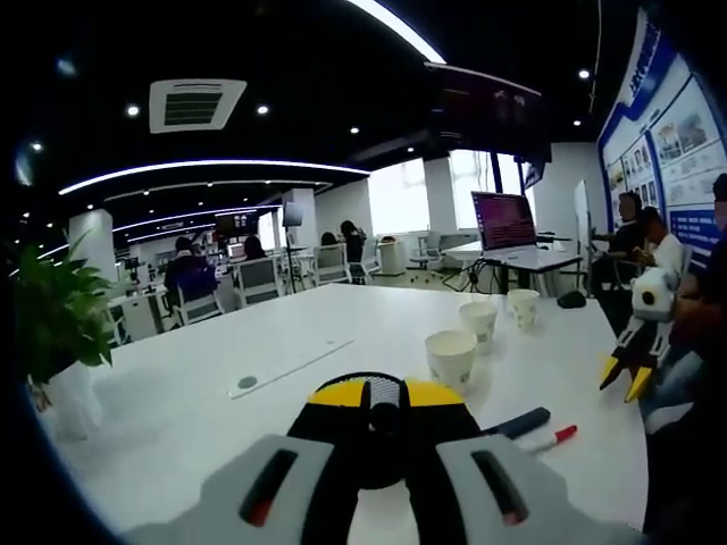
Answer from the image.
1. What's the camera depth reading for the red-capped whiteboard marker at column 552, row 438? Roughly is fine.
166 mm
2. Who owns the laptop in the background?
I can't tell from the photo who owns the laptop.
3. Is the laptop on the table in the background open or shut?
The laptop is open.
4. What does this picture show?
It shows a wide-angle view of an office from behind a gripper over a white table with paper cups, pens and a green plant, with people sitting in the background.
